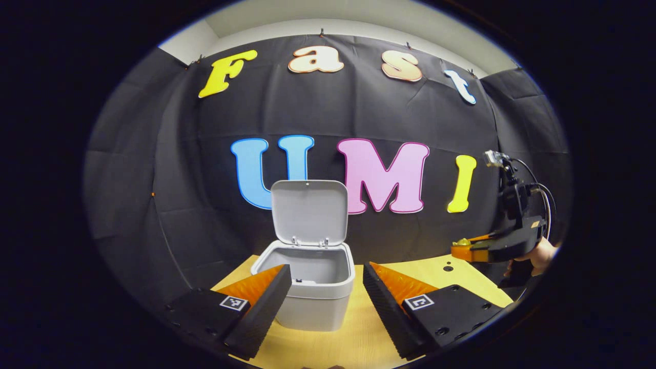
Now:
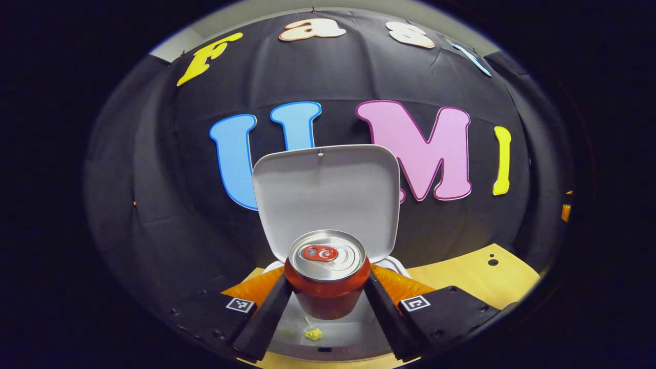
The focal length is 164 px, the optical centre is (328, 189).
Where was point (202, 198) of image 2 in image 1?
[218, 196]
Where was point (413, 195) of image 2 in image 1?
[373, 207]
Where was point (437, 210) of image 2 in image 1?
[394, 220]
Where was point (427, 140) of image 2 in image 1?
[387, 169]
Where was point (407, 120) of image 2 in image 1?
[373, 154]
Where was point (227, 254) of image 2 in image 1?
[231, 241]
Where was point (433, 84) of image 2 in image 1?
[403, 124]
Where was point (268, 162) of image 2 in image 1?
[278, 184]
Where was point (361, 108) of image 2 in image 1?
[341, 144]
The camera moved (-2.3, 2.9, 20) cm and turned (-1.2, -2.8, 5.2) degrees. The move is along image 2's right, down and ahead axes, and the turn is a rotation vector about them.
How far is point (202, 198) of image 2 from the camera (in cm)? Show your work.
Same point in image 1: (218, 196)
Lens distortion: too large to triangulate
Depth by eye ≈ 45.1 cm
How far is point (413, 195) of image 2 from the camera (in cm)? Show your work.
Same point in image 1: (373, 207)
Lens distortion: too large to triangulate
Depth by eye ≈ 40.1 cm
